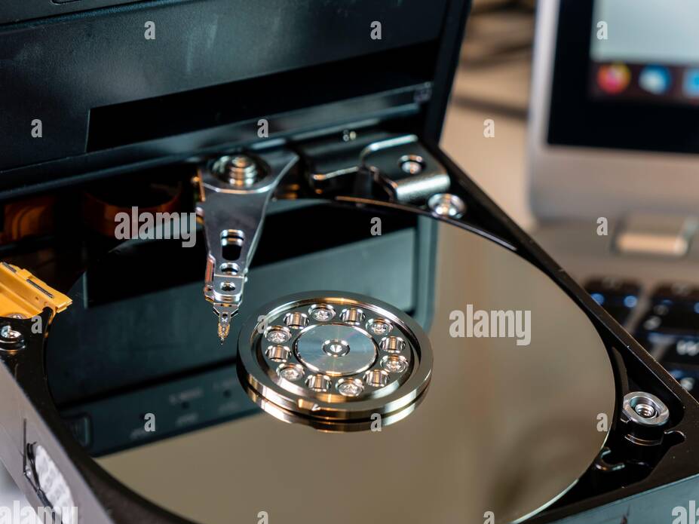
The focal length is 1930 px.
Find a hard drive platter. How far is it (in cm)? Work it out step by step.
Pixel: (369, 470)
Edges: (51, 384), (611, 395)
Size in pixels = sqrt((611 - 51)**2 + (395 - 384)**2) = 560 px
Physical size ~ 9.4 cm
Distance from the camera = focal length * physical size / size in pixels = 1930 * 9.4 / 560 = 32.4 cm
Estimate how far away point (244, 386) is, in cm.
32.4
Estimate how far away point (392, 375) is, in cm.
32.6
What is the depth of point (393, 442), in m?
0.315
